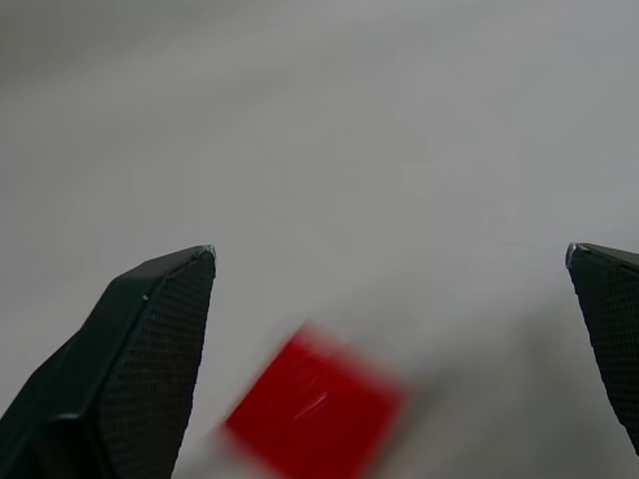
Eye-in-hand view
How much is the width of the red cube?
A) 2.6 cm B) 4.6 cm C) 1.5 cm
A

